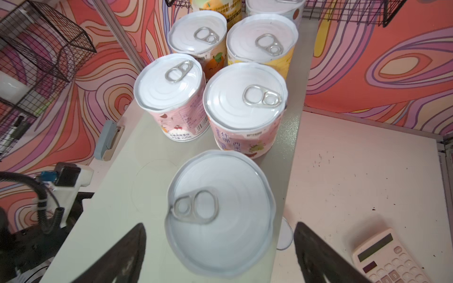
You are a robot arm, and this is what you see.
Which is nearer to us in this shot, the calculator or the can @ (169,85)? The can.
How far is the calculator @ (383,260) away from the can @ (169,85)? 57.1 cm.
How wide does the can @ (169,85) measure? 6.6 cm.
